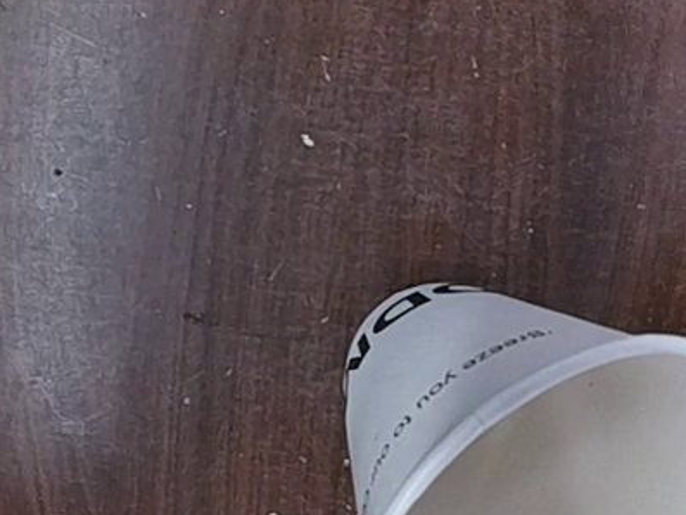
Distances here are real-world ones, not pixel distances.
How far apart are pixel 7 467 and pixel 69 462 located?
3.0 cm

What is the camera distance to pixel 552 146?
0.219 metres

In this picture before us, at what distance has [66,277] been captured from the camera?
20.0 centimetres

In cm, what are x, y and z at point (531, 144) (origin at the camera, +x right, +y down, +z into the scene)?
(7.3, -4.4, 21.8)

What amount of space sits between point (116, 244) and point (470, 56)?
148mm

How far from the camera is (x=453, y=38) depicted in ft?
0.681

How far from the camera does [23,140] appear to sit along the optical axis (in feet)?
0.624

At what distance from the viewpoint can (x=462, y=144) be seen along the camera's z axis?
0.702 ft

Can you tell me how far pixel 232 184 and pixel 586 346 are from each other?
0.480ft

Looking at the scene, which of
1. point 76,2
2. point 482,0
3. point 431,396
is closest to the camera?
point 431,396

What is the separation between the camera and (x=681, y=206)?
0.233m

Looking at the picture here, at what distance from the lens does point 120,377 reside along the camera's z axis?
0.682ft

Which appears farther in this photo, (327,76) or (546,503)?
(327,76)

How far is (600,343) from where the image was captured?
86 millimetres

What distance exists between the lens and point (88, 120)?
19.3 centimetres

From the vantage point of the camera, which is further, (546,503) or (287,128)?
(287,128)

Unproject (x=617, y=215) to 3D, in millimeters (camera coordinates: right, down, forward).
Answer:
(115, -18, 228)

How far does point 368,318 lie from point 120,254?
92 mm

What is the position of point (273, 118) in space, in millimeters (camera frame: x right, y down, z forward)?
(-25, -49, 203)

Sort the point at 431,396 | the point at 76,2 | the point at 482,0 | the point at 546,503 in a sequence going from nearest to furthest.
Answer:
the point at 431,396, the point at 546,503, the point at 76,2, the point at 482,0

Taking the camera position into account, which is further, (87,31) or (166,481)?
(166,481)

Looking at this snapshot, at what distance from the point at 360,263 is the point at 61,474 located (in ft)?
0.489

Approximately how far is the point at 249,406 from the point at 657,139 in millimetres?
203
